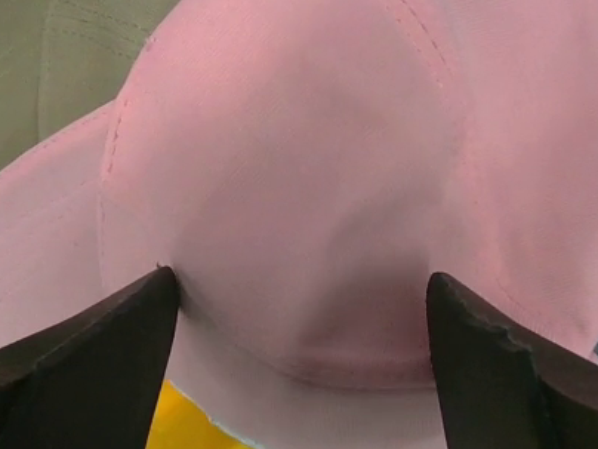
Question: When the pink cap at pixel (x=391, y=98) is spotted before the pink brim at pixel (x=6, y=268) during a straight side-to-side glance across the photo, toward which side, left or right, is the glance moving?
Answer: left

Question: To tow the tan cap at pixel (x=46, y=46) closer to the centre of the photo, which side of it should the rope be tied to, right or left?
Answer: right

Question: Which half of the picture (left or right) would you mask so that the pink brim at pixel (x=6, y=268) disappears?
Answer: left

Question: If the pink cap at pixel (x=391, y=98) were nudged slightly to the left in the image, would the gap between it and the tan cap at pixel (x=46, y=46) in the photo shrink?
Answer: yes

